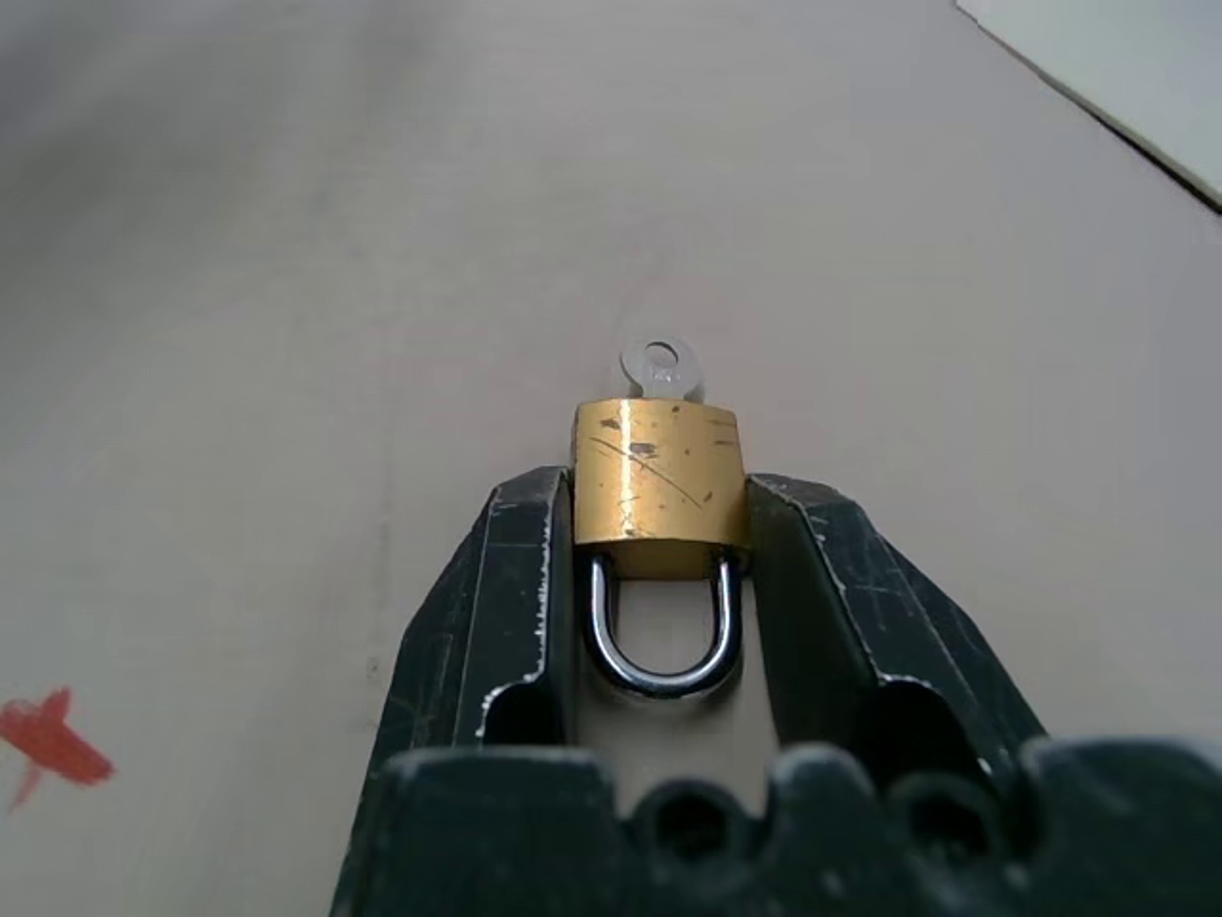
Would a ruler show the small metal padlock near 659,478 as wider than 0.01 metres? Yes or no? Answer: yes
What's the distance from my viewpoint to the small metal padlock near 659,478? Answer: approx. 97 millimetres
